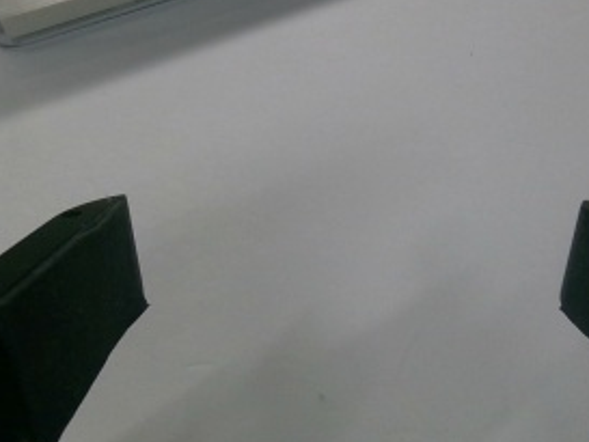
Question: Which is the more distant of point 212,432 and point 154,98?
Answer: Point 154,98.

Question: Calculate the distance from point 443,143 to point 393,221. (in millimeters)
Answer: Roughly 47 mm.

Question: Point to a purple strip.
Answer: I can't spot any purple strip.

